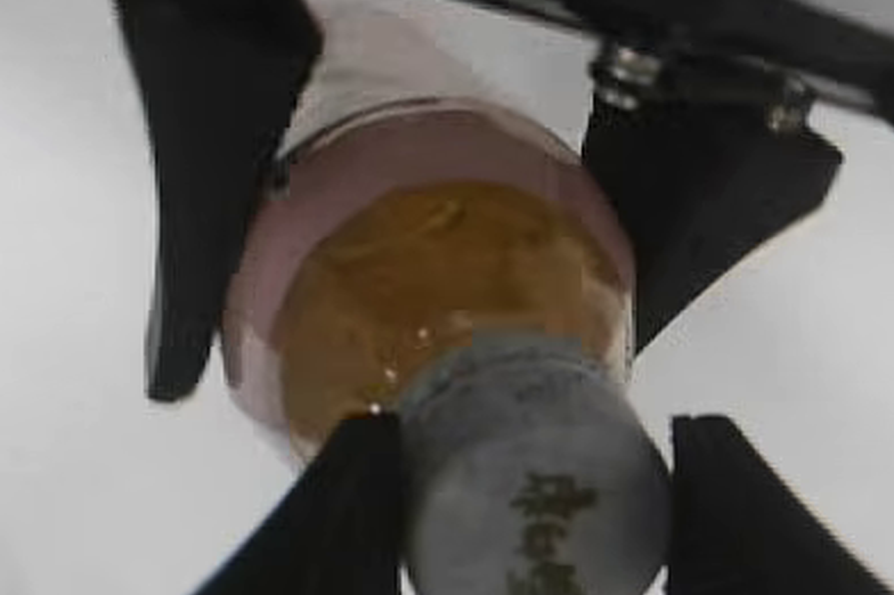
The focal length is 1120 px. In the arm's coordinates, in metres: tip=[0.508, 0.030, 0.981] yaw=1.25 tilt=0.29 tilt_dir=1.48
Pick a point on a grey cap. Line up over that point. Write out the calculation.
Grey cap: pixel (541, 527)
Going straight down, the gripper lands at: (539, 502)
Error right in the picture: about -0.004 m
Error up in the picture: about 0.005 m (measured in the arm's xy plane; from this camera angle, the point appears below the landing spot)
Picture right, in the arm's axes = (cos(yaw), sin(yaw)) = (cos(1.25), sin(1.25)) = (0.315, 0.949)
Picture up, in the arm's axes = (-sin(yaw), cos(yaw)) = (-0.949, 0.315)
Move = error right * picture right + error up * picture up = -0.004 * (0.315, 0.949) + 0.005 * (-0.949, 0.315) = (-0.006, -0.002) m
Goal = tip + move = (0.508, 0.030) + (-0.006, -0.002) = (0.502, 0.028) m
Distance to move = sqrt((-0.006)^2 + (-0.002)^2) = 0.006 m
Already lined up (within 0.02 m)? 0.006 < 0.02, so yes
